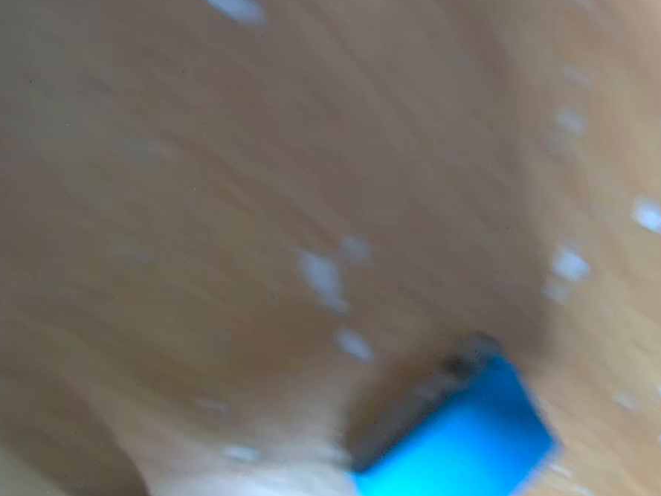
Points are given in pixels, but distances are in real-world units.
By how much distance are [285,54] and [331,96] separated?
10mm

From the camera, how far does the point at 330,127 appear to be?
9.5 centimetres

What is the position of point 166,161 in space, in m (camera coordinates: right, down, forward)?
(-0.028, -0.014, 0.091)

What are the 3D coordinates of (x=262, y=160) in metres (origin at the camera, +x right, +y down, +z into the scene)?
(-0.012, -0.015, 0.094)

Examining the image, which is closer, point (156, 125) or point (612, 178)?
point (156, 125)

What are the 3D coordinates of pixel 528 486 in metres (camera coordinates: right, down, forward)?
(0.052, 0.058, 0.124)

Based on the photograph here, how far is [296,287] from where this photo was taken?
100 millimetres

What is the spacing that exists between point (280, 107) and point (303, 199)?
16mm

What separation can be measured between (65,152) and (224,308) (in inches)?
1.41

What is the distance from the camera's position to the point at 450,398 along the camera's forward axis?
0.105 metres

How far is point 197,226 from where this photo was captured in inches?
3.70

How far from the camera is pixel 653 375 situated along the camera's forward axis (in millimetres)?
125

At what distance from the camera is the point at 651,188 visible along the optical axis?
0.113 metres

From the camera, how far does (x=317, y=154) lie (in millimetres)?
95

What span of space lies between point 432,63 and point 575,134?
37 millimetres

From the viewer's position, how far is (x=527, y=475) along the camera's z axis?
106 mm

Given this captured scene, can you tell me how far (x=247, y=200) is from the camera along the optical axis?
0.095 m

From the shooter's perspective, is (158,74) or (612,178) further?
(612,178)

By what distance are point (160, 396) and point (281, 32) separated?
6.7 cm

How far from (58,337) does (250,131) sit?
4.7 cm
